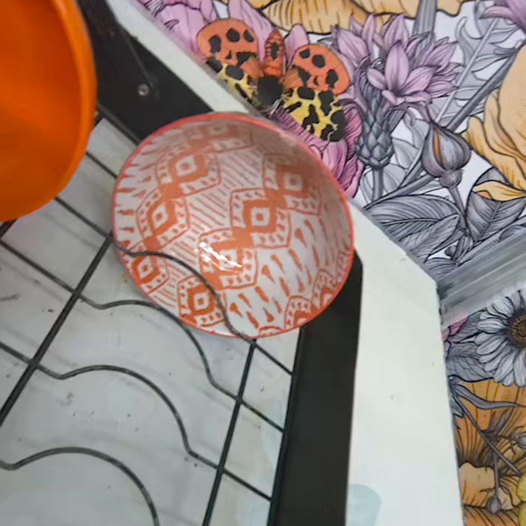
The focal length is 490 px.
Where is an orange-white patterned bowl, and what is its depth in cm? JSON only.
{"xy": [229, 200], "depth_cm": 27.8}
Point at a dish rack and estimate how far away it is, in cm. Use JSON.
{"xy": [112, 436], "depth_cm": 21.5}
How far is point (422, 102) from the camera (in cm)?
45.8
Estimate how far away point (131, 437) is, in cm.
22.1
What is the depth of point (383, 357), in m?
0.412
